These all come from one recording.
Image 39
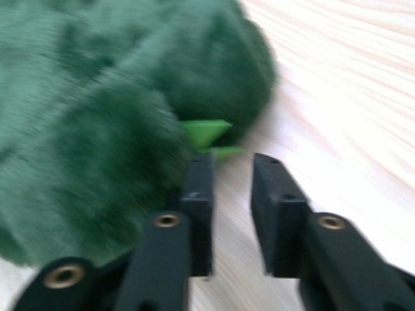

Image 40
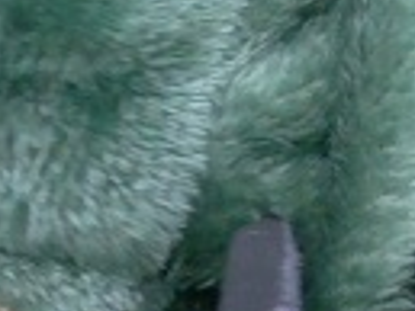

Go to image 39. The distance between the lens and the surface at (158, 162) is 9.8 cm.
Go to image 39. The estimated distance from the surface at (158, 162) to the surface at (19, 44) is 9.2 cm.
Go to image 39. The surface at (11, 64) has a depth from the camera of 12.7 cm.
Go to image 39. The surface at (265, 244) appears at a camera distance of 8.1 cm.
